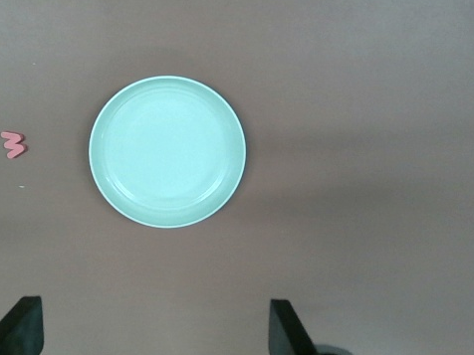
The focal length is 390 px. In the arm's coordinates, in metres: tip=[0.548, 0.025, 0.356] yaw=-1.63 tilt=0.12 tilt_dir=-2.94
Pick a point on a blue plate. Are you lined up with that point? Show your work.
Blue plate: pixel (167, 146)
Where the gripper would land: (165, 150)
Offset right in the picture ≈ 0.004 m
Offset up in the picture ≈ 0.004 m
Picture right, in the arm's axes = (cos(yaw), sin(yaw)) = (cos(-1.63), sin(-1.63)) = (-0.059, -0.998)
Picture up, in the arm's axes = (-sin(yaw), cos(yaw)) = (0.998, -0.059)
Move = offset right · picture right + offset up · picture up = 0.004 · (-0.059, -0.998) + 0.004 · (0.998, -0.059) = (0.004, -0.004) m
Goal = tip + move = (0.548, 0.025) + (0.004, -0.004) = (0.552, 0.021) m
Length of the move = √(0.004² + (-0.004)²) = 0.006 m
Lined up (within 0.02 m)? 0.006 < 0.02, so yes
